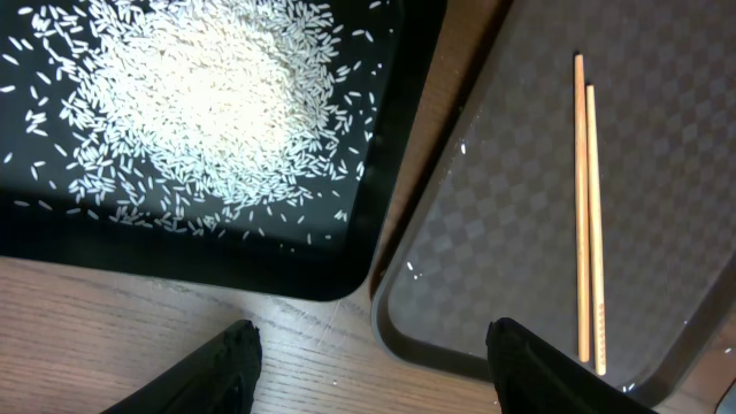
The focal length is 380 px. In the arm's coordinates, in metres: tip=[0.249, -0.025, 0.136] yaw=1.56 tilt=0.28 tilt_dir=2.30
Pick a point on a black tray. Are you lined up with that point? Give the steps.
Black tray: pixel (277, 265)
Going straight down, the gripper lands at: (320, 201)
Gap right in the image ≈ -0.028 m
Gap up in the image ≈ -0.037 m
Image right, in the arm's axes = (cos(yaw), sin(yaw)) = (cos(1.56), sin(1.56)) = (0.011, 1.000)
Image up, in the arm's axes = (-sin(yaw), cos(yaw)) = (-1.000, 0.011)
Move = gap right × image right + gap up × image up = -0.028 × (0.011, 1.000) + (-0.037) × (-1.000, 0.011) = (0.037, -0.028) m
Goal = tip + move = (0.249, -0.025) + (0.037, -0.028) = (0.286, -0.053) m
Length of the move = √(0.037² + (-0.028)²) = 0.046 m
Lined up (within 0.02 m)? 0.046 ≥ 0.02, so no
